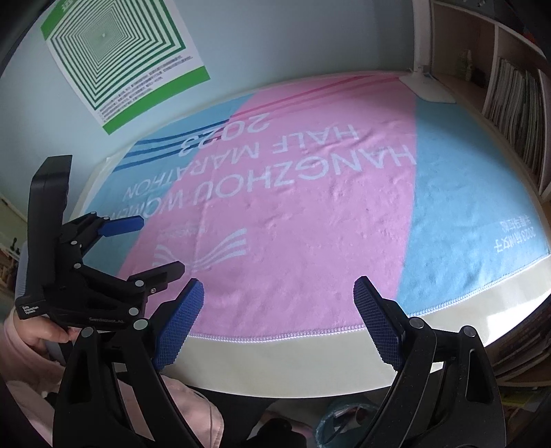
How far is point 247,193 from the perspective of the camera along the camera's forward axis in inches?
12.13

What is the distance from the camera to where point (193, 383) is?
7.38 inches

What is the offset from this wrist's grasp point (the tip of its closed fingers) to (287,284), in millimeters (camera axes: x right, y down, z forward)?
(10, 29, 96)

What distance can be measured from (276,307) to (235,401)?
0.412 feet

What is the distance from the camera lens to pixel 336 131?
33.1cm

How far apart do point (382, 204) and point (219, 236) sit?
0.218m

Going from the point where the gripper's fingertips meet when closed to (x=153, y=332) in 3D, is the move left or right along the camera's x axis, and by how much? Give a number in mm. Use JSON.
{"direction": "left", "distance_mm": 50}

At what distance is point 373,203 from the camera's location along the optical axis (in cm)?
24.6

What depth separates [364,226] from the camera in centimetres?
23.5

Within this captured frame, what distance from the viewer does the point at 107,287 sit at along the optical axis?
112mm

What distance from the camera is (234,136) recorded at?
401 millimetres

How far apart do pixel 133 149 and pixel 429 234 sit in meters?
0.800

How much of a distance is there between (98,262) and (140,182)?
0.711ft

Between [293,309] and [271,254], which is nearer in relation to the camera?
[293,309]

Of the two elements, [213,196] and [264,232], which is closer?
[264,232]

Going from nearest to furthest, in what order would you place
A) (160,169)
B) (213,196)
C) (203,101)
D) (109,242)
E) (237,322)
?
(237,322) → (213,196) → (109,242) → (160,169) → (203,101)

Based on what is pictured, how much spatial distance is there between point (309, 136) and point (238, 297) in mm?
279

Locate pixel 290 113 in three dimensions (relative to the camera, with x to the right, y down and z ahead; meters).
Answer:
(0.027, -0.229, 0.394)

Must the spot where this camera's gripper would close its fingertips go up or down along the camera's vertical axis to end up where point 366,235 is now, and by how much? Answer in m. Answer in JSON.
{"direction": "up", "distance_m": 0.024}

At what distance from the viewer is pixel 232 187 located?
0.323 metres

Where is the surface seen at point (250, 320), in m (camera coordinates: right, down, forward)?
(-0.030, 0.105, 0.215)

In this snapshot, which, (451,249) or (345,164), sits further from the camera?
(345,164)

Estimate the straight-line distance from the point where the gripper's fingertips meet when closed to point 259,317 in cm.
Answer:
10.9

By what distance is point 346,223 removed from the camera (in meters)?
0.243

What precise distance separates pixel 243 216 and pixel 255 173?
3.17 inches

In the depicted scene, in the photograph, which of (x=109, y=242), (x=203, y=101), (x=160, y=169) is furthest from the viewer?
(x=203, y=101)

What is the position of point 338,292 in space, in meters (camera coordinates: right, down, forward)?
(0.063, 0.071, 0.207)
